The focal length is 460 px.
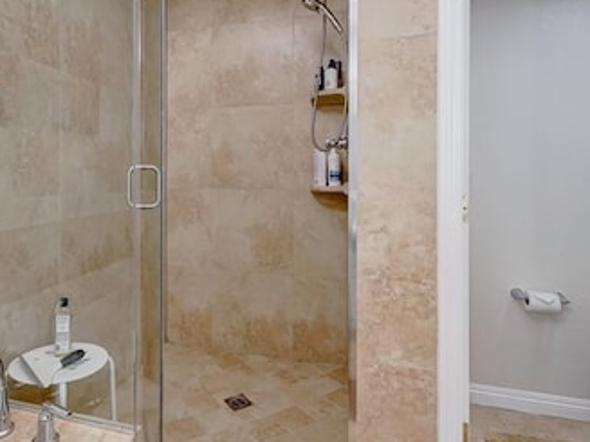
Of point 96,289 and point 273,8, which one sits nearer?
point 96,289

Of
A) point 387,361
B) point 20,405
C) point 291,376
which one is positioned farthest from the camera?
point 291,376

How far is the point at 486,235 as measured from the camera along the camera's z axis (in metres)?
2.60

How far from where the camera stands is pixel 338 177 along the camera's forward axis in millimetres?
2393

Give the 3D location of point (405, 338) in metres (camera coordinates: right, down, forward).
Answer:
(0.31, 0.35, 1.49)

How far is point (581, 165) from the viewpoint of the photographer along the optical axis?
98.2 inches

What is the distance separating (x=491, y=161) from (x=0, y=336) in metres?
2.38

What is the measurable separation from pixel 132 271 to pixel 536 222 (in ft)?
6.84

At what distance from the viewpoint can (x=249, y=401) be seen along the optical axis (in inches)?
83.7

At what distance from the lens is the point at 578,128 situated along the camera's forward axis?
8.14 ft

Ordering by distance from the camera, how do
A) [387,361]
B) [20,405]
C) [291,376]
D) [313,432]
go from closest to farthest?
[20,405], [387,361], [313,432], [291,376]

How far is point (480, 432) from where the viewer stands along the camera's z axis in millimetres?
2341

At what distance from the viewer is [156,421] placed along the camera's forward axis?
1307mm

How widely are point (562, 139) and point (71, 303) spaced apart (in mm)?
2396

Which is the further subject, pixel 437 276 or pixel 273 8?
pixel 273 8

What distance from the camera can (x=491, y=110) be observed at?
8.34ft

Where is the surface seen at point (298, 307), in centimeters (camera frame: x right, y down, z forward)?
(-1, 46, 256)

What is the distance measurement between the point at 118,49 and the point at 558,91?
2.18 metres

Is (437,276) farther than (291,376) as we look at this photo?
No

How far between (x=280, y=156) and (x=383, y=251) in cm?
117

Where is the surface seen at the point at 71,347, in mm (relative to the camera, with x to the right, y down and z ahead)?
(-701, 391, 1362)

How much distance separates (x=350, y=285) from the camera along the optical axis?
60.4 inches

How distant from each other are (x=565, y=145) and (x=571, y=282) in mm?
679
